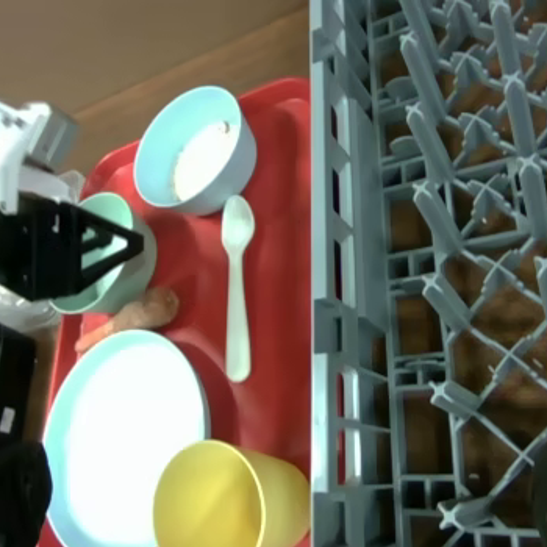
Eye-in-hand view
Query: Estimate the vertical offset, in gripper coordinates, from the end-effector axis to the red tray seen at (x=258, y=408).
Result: down by 17.0 cm
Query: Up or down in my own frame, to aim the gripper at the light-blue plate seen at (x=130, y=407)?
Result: down
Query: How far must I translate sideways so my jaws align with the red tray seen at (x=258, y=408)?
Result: left by 2.5 cm
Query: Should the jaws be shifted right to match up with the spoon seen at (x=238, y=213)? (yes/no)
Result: no
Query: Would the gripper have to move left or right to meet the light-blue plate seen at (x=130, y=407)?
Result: left
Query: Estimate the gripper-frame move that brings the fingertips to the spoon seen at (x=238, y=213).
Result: left by 4.7 cm, down by 5.7 cm and forward by 34.7 cm
